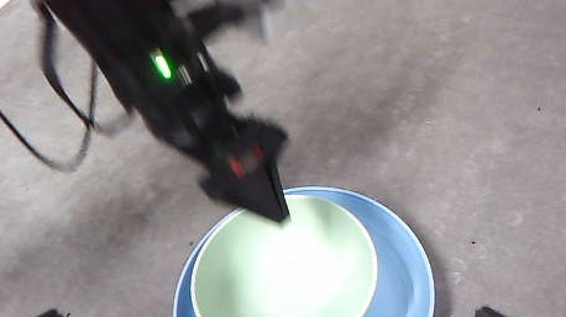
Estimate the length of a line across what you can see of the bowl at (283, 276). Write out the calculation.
Actual size ≈ 13.5 cm
Opposite edges: (193, 278), (376, 278)
Size in the image = 376 − 193 = 183 px
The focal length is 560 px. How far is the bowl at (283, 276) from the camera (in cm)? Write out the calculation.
Distance = focal length × actual size ÷ size in the image = 560 × 13.5 ÷ 183 = 41.3 cm
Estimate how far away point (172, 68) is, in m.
0.316
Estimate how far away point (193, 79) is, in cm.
32.5
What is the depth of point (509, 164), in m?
0.484
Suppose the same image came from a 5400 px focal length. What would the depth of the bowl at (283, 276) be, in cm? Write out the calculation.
Distance = focal length × actual size ÷ size in the image = 5400 × 13.5 ÷ 183 = 398.4 cm
